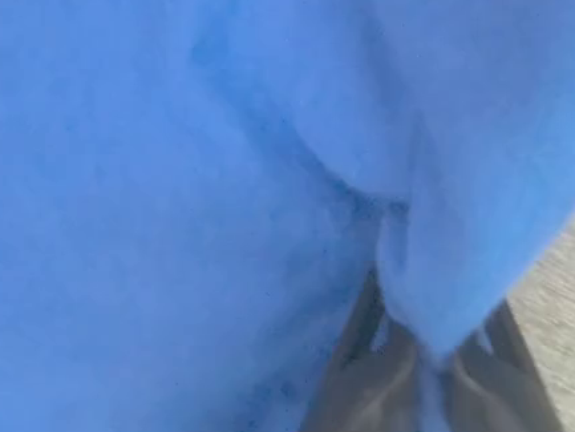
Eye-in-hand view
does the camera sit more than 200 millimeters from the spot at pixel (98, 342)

no

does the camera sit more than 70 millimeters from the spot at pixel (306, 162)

yes

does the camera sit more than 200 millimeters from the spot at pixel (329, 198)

no

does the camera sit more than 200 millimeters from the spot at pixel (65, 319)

no

